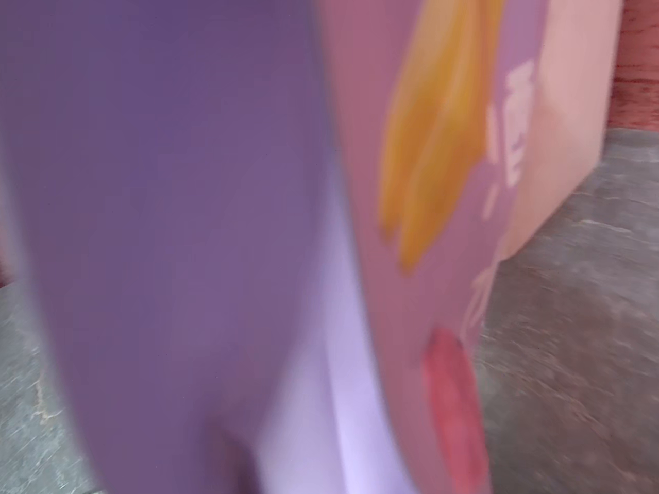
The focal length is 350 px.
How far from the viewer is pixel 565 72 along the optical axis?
0.748 feet

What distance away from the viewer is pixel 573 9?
0.689 ft

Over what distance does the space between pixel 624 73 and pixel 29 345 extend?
0.685 m

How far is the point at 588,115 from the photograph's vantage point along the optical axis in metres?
0.271

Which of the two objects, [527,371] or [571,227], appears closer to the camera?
[527,371]

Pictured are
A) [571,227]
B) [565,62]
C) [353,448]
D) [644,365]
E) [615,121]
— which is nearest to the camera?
[353,448]

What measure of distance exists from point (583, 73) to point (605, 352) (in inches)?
7.54

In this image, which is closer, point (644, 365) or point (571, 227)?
point (644, 365)

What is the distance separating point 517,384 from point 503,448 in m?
0.035

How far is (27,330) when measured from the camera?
419mm

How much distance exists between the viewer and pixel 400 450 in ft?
0.155

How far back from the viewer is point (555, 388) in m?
0.174

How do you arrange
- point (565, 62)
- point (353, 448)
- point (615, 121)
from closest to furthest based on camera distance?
point (353, 448) < point (565, 62) < point (615, 121)

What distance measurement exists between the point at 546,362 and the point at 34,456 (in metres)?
0.353

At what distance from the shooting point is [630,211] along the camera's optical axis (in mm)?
249

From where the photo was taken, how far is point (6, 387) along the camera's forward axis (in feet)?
1.137

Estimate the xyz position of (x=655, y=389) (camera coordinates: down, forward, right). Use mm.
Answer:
(67, 156, 163)

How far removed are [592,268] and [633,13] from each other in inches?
10.91

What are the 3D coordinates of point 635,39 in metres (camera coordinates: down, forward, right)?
(-0.197, 0.325, 0.312)

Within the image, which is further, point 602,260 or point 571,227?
point 571,227

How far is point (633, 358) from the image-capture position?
171mm

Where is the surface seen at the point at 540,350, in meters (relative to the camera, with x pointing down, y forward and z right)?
(0.057, 0.193, 0.126)

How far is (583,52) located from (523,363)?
8.31 inches
